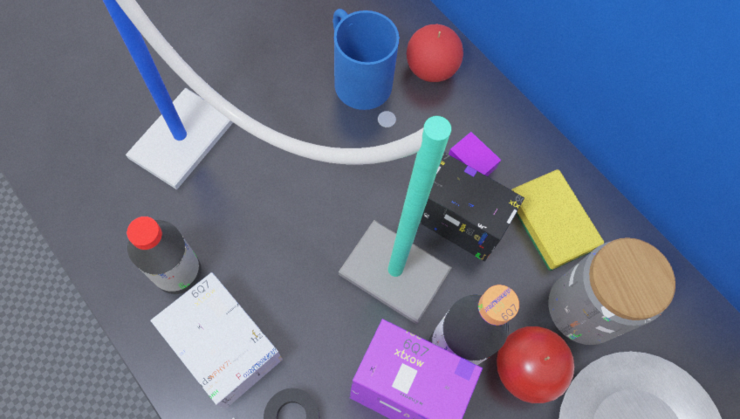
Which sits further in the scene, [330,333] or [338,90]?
[338,90]

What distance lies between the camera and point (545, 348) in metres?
0.659

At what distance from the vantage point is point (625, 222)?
79.8 cm

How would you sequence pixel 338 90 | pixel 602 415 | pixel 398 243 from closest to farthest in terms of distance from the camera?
pixel 398 243 → pixel 602 415 → pixel 338 90

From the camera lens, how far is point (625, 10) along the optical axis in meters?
0.924

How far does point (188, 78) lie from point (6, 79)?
0.384m

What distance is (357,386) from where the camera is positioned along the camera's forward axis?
0.567 meters

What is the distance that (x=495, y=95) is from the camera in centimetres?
85.9

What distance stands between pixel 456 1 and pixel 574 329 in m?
0.785

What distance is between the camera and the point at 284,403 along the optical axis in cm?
68.5

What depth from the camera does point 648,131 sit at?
103.2 centimetres

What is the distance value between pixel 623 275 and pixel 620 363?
0.150 meters

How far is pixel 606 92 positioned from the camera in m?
1.060

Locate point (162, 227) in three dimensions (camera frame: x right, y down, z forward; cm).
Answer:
(-21.2, 1.8, 64.2)

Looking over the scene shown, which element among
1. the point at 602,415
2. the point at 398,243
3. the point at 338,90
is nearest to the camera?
the point at 398,243

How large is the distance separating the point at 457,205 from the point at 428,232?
0.281 feet

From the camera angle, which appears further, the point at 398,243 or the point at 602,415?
the point at 602,415

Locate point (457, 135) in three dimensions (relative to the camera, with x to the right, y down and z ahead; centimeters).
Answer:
(11.6, -9.8, 83.3)

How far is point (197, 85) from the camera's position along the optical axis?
611 mm

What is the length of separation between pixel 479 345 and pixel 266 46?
1.706 feet

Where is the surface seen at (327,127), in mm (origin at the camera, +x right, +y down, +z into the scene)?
(-56, -108, 828)

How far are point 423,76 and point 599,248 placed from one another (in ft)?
1.068

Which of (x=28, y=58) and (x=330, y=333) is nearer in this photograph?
(x=330, y=333)
